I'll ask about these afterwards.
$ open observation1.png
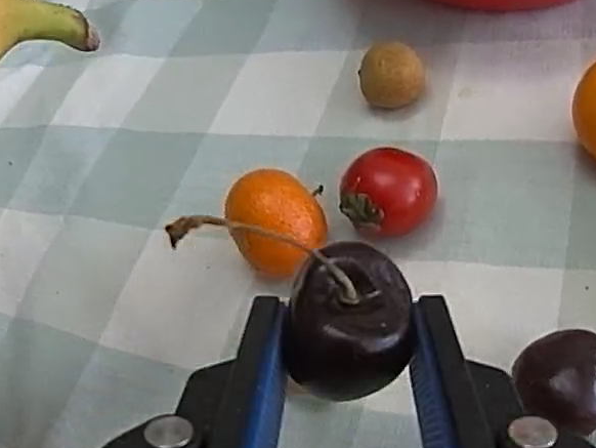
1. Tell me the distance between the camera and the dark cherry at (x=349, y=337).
107 millimetres
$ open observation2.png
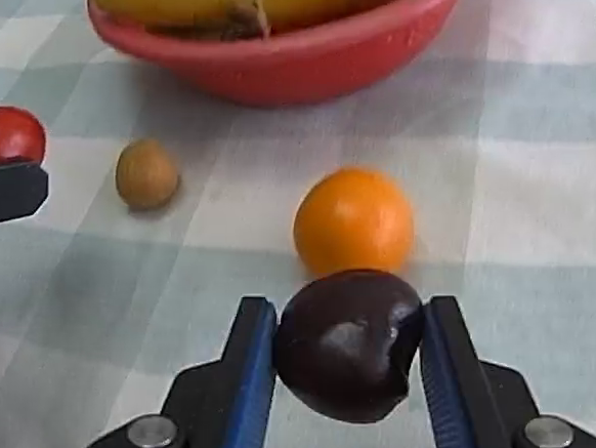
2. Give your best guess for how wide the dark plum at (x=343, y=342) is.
25 millimetres
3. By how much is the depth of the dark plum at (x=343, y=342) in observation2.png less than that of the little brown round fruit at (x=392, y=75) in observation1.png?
132 millimetres
